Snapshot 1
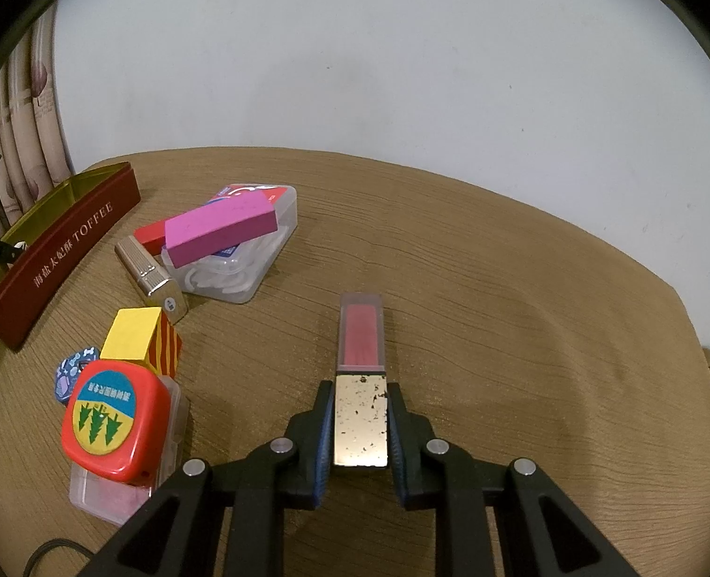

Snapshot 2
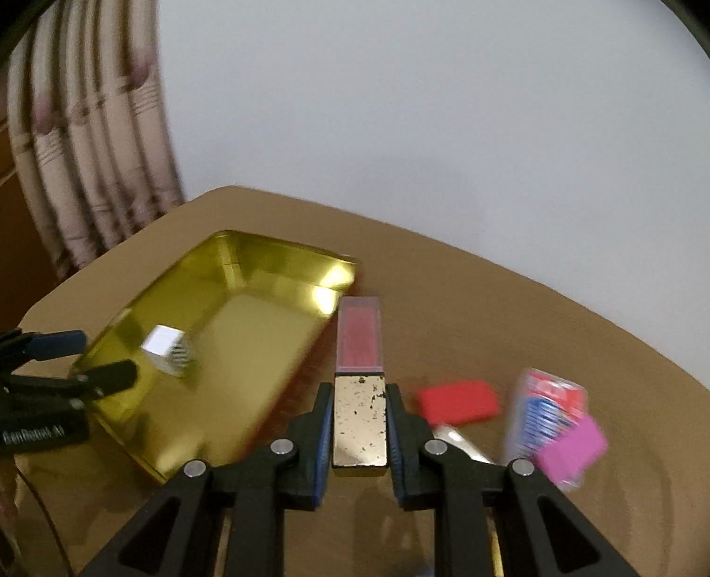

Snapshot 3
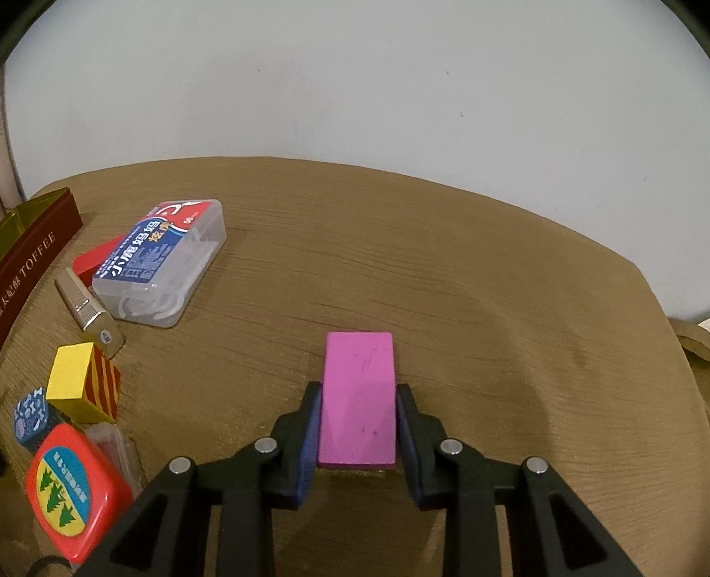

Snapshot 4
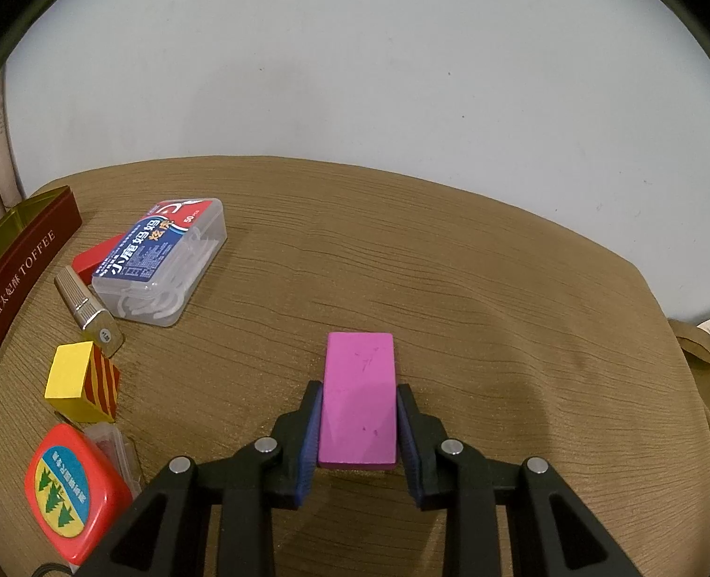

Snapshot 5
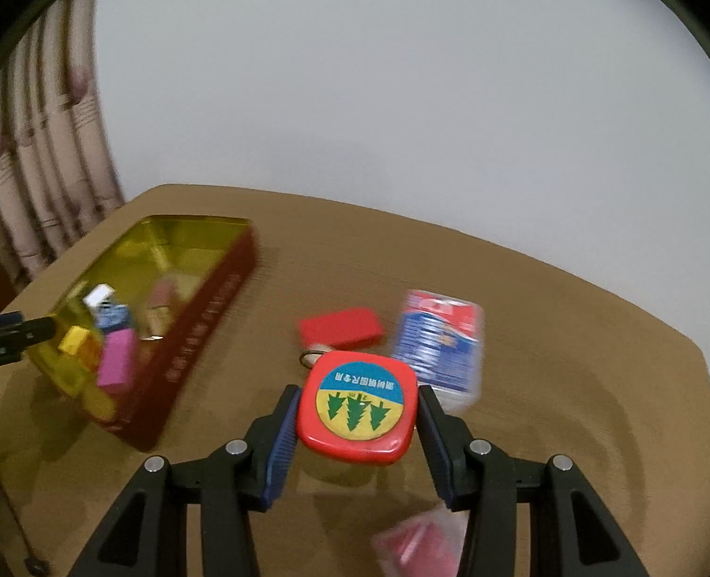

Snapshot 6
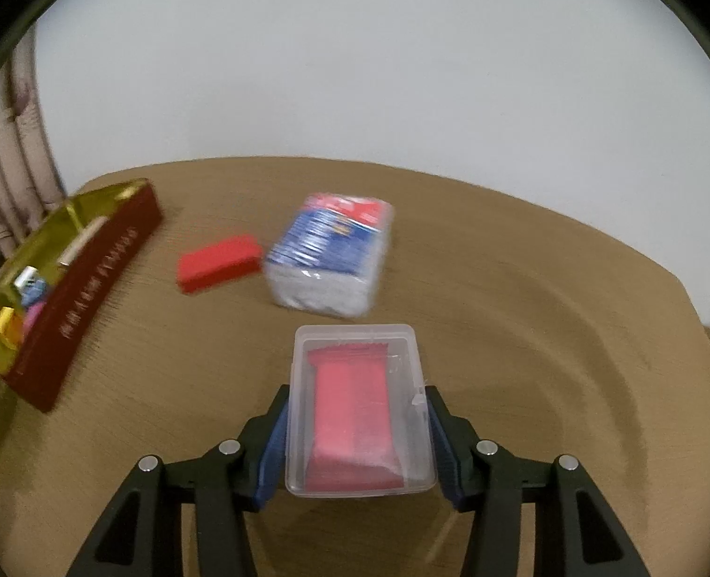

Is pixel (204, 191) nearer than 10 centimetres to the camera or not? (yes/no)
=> No
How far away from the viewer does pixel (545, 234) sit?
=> 26.8 centimetres
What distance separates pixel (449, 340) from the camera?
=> 17.3 centimetres
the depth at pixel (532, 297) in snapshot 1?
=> 20.7 centimetres
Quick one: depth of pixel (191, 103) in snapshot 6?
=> 35.5 centimetres
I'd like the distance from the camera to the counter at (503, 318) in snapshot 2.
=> 31.4 centimetres
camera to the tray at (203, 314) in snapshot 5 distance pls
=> 22.9 centimetres
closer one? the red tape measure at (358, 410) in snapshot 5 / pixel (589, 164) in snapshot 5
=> The red tape measure at (358, 410) in snapshot 5
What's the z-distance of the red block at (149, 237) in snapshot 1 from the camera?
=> 19.9 centimetres
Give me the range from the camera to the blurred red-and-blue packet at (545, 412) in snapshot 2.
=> 18.0 centimetres
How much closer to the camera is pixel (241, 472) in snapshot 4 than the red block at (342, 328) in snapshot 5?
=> 17.7 centimetres
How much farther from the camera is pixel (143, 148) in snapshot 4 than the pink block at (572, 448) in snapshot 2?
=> 23.9 centimetres
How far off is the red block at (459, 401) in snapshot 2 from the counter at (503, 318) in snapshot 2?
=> 14.6 centimetres
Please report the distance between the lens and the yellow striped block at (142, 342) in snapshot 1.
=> 11.1 centimetres
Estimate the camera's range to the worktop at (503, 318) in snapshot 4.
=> 17.6 centimetres
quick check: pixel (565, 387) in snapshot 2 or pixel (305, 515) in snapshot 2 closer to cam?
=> Pixel (305, 515) in snapshot 2
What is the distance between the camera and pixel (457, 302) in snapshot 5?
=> 23.4 centimetres
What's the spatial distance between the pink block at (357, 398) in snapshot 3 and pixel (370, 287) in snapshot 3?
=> 8.1 centimetres
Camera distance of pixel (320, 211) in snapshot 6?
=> 19.9 centimetres
